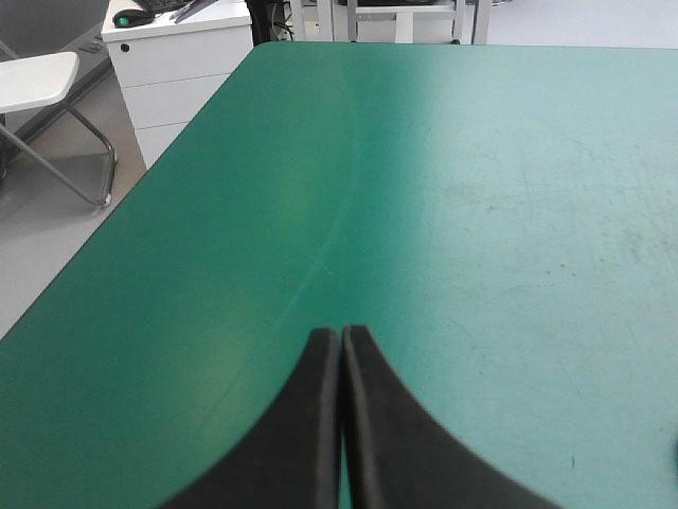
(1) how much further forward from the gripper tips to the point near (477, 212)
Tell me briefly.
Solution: 31.3 cm forward.
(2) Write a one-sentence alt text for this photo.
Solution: A wrist camera looks past dark gripper fingers across a mostly bare green table, with white furniture in the background.
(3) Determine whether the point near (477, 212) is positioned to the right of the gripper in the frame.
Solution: Yes
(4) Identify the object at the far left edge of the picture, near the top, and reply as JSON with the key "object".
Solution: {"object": "white seat or small table with metal tube legs"}
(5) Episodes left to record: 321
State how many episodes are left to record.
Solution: 321 episodes
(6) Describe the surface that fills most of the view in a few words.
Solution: a smooth green tabletop
